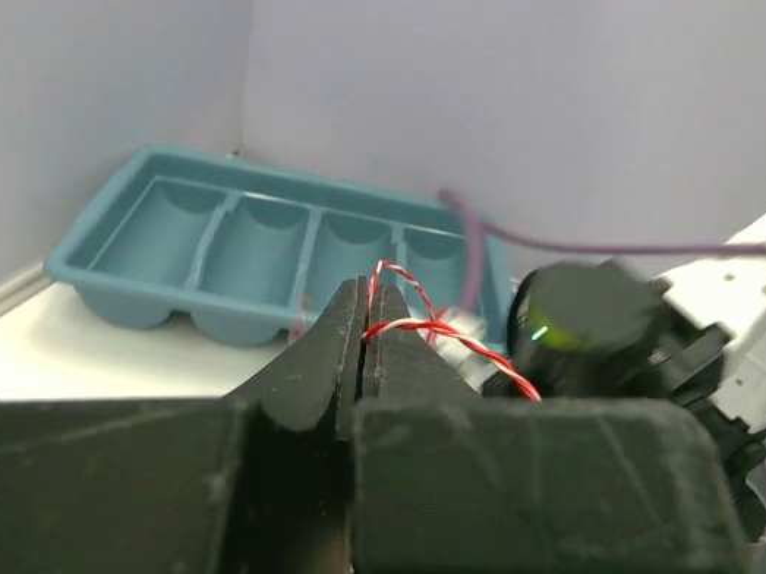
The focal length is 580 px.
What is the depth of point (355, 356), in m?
0.095
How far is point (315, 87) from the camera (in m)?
0.934
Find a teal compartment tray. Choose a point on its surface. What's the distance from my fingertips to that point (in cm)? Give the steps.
Where the fingertips would meet: pixel (371, 293), depth ≈ 14.9 cm
Teal compartment tray: pixel (235, 243), depth ≈ 76.5 cm
Forward = object depth − fingertip depth = 76.5 − 14.9 = 61.6 cm
Right of the fingertips ≈ -20.6 cm
Down from the fingertips ≈ 0.1 cm
Straight-line distance = √(forward² + right² + down²) = √(61.6² + (-20.6)² + 0.1²) = 65.0 cm
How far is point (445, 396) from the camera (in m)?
0.077
